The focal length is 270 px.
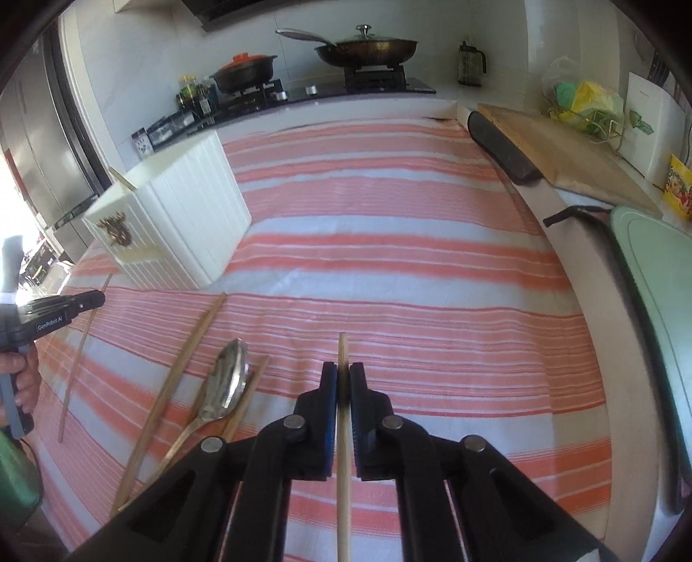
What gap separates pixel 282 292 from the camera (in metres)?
0.222

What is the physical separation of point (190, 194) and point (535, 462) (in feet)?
1.072

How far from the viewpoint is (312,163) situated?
14.72 inches

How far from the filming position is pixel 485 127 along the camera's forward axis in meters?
0.311

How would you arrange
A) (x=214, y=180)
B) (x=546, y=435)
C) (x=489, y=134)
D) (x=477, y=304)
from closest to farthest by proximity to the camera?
1. (x=546, y=435)
2. (x=477, y=304)
3. (x=214, y=180)
4. (x=489, y=134)

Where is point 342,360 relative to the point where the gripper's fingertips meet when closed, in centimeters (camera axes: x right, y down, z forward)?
(-0.1, -0.7, -0.5)

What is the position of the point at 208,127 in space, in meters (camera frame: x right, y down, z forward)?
(-0.404, -0.520, 0.607)

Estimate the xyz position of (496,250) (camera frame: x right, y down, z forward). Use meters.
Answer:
(0.145, -0.045, 0.215)

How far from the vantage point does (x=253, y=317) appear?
21.1 cm

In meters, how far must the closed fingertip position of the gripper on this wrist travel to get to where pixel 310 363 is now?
0.055

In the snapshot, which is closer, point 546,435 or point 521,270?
point 546,435

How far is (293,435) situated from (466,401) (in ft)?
0.403

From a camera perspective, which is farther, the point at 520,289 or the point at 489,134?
the point at 489,134

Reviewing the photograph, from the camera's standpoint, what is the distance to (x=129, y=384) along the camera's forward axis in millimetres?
185

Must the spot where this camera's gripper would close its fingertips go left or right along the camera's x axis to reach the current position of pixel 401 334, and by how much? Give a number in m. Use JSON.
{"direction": "right", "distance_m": 0.041}

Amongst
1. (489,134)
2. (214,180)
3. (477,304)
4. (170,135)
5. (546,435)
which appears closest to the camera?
(546,435)

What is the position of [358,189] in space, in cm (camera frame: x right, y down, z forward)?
(2.1, -13.2, 30.1)

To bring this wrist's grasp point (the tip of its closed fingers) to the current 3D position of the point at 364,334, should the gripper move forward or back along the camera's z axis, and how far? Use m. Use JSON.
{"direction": "forward", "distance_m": 0.056}

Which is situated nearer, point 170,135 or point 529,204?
point 529,204

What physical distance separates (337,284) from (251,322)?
0.077 meters

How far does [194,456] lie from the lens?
0.053 meters

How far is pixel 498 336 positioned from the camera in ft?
0.544

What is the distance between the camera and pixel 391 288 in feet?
0.676

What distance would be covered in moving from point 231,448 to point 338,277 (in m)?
0.172

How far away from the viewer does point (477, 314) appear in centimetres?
18.0

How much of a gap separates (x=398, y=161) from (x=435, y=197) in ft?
0.354
